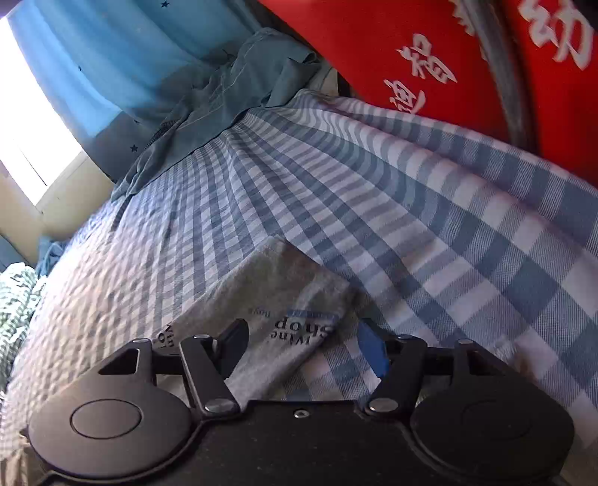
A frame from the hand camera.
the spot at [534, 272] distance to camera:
114 millimetres
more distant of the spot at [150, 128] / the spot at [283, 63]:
the spot at [150, 128]
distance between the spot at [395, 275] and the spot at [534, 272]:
89 millimetres
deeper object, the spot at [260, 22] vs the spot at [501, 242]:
the spot at [260, 22]
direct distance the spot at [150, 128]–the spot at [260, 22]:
633 millimetres
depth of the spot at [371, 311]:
163 millimetres
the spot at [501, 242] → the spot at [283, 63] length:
774 millimetres
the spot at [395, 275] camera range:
172 millimetres
